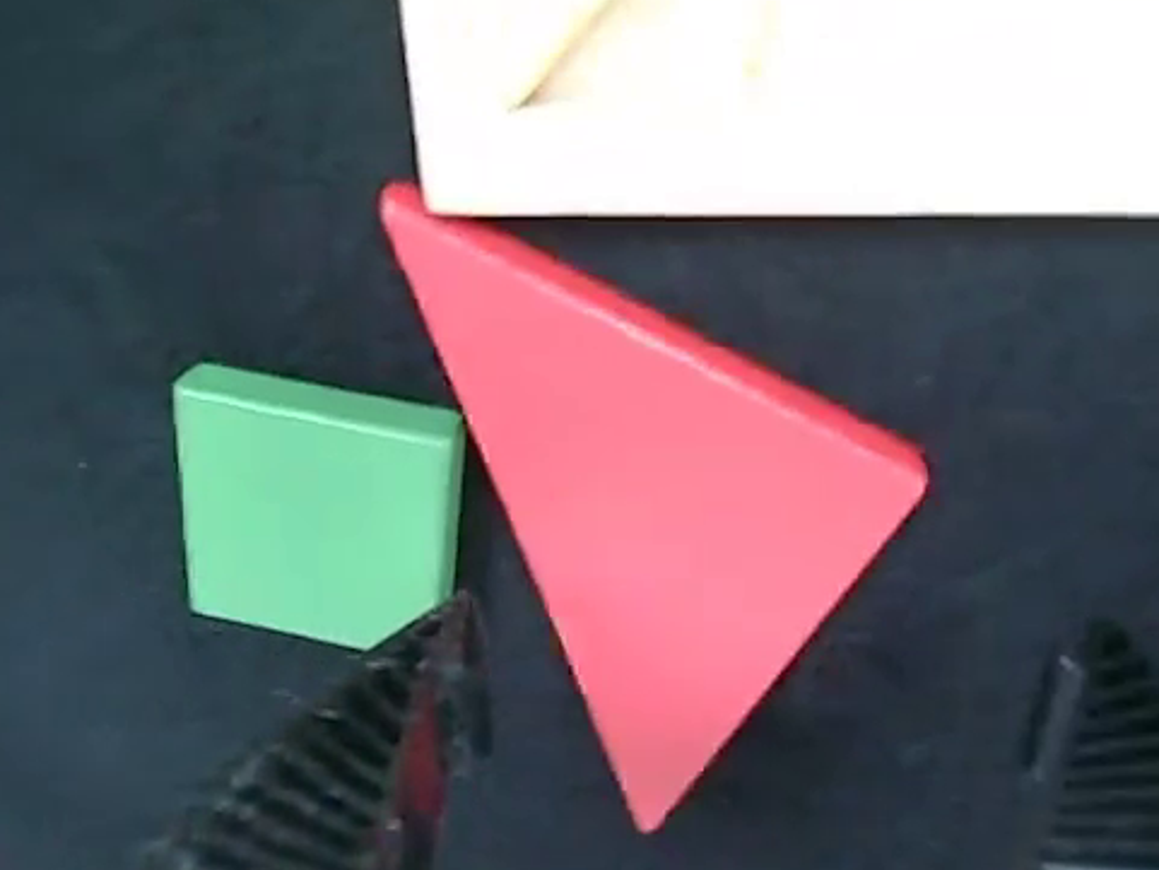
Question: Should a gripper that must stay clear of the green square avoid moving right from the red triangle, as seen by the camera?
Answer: no

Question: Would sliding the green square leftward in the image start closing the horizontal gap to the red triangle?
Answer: no

